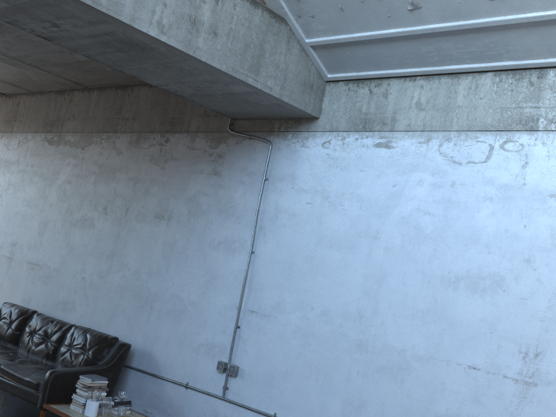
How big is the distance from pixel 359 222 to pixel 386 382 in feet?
4.27

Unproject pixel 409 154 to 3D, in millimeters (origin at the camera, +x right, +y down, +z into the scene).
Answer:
(1059, -432, 5539)

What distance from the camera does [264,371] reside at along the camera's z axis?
19.9ft

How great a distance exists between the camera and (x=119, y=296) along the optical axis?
7578 millimetres

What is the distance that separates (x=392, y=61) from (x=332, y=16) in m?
0.62

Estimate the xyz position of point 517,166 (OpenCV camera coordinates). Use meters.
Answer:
(1.72, -0.30, 4.94)

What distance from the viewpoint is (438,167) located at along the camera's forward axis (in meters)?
5.35

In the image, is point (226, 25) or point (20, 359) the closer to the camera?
point (226, 25)

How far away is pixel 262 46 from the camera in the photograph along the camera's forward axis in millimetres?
5604

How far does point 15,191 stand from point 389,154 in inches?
235

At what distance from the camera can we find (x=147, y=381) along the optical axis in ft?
23.0

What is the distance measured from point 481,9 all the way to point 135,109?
451 centimetres

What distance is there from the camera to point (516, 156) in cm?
496

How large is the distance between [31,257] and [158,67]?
14.4ft

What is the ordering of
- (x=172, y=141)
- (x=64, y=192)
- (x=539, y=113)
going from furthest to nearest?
(x=64, y=192) → (x=172, y=141) → (x=539, y=113)

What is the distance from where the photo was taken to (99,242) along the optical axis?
801cm

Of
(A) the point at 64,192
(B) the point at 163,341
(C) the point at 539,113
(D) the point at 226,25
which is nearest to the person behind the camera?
(C) the point at 539,113

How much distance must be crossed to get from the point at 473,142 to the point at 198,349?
10.6ft

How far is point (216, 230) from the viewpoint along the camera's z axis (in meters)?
6.80

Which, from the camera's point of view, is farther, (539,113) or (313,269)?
(313,269)

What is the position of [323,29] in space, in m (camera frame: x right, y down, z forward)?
(0.38, -1.49, 5.72)

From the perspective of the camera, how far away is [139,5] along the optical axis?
4.67 m

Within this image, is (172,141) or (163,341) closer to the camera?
(163,341)
